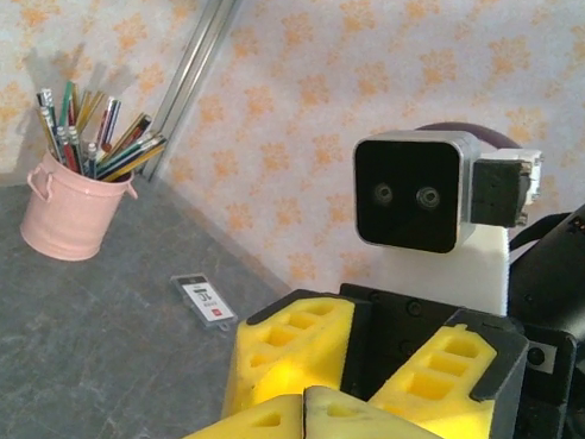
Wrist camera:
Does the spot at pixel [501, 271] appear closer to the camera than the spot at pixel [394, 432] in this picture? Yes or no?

no

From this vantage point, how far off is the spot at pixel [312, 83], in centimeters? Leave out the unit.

73.3

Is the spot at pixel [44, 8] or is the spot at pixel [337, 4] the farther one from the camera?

spot at pixel [337, 4]

